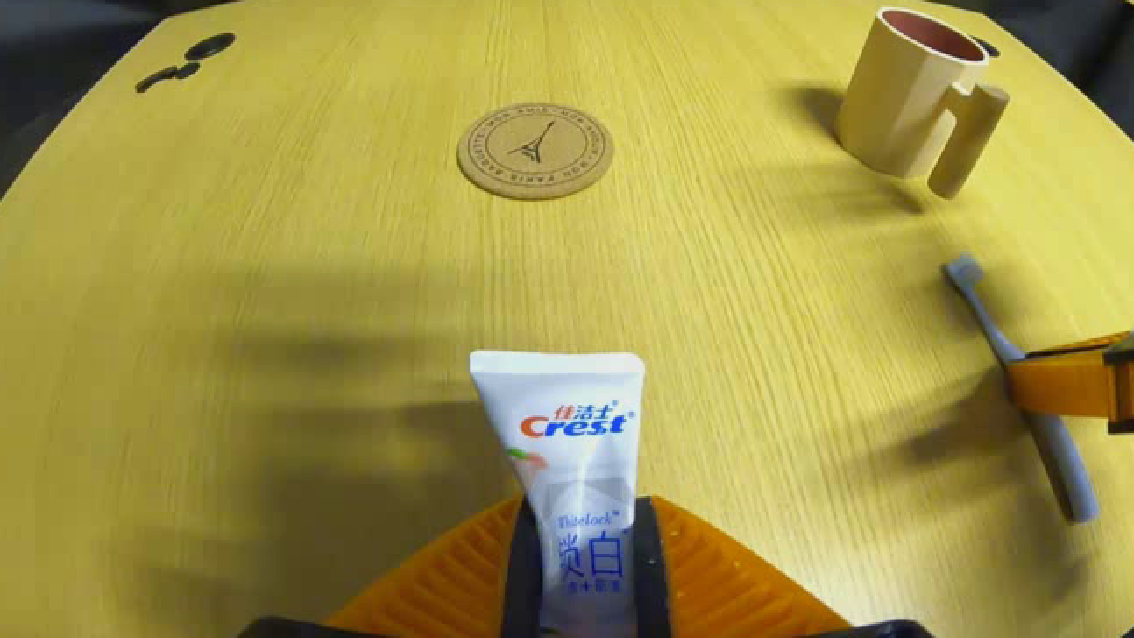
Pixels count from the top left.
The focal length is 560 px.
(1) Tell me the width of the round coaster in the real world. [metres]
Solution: 0.092 metres
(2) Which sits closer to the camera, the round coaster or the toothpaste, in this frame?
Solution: The toothpaste
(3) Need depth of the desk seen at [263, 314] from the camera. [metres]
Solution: 0.233 metres
